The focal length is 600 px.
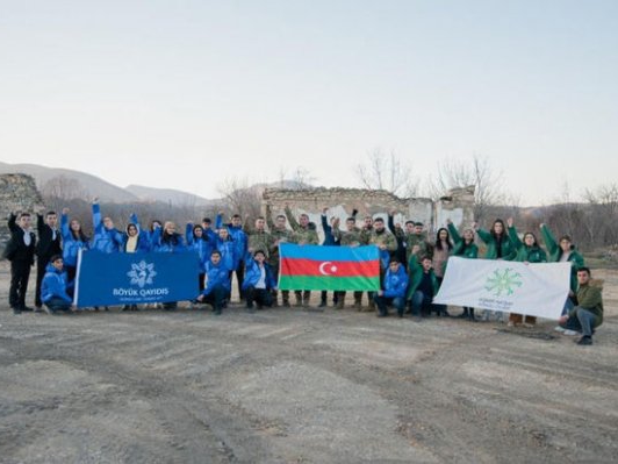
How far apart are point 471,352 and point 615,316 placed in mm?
5063

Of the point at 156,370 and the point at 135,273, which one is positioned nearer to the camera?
the point at 156,370

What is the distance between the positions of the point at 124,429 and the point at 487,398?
11.4 ft

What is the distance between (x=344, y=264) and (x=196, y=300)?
2.90 m

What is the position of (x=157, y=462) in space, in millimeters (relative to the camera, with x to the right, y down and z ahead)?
(-1074, 1630, 4234)

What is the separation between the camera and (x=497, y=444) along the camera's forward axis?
4.75 metres

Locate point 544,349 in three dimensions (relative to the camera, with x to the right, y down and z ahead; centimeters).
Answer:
(323, 161, 830)

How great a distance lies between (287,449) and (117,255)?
7168mm

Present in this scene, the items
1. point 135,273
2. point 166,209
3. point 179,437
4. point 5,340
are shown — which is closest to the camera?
point 179,437

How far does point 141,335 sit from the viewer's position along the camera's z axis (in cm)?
860

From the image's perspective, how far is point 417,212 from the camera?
25183 millimetres

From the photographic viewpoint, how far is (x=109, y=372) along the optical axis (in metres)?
6.59

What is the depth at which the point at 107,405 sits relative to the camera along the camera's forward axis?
5468 mm

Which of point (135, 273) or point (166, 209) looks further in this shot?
point (166, 209)

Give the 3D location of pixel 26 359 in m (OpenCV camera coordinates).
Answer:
(-3.34, 1.51, 7.04)

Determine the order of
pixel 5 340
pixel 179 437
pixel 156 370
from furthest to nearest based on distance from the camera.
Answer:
pixel 5 340
pixel 156 370
pixel 179 437

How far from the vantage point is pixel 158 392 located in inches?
233

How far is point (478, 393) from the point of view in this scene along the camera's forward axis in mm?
6176

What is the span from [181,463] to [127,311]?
7102 mm

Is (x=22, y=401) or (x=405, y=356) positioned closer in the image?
(x=22, y=401)

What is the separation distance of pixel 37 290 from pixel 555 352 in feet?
27.8

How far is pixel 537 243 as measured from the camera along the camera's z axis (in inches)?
409

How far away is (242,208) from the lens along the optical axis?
3619cm
